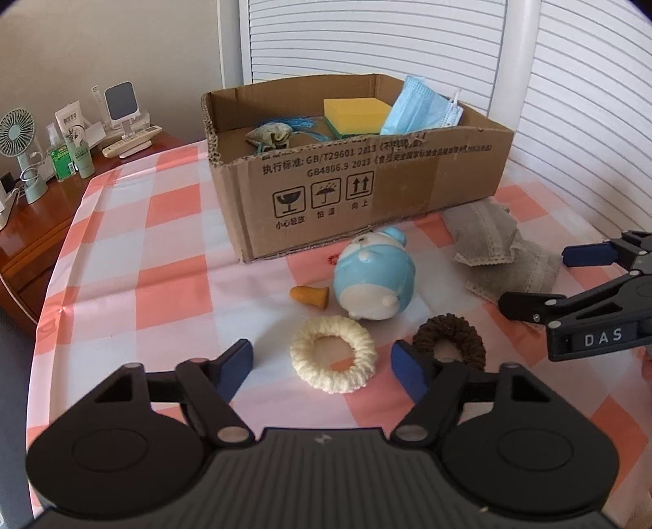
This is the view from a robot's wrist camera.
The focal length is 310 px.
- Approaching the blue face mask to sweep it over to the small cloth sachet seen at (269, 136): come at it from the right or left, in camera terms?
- Right
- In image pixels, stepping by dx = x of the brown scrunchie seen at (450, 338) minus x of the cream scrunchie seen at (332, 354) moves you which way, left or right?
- Right
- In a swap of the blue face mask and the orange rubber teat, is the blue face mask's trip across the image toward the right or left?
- Left
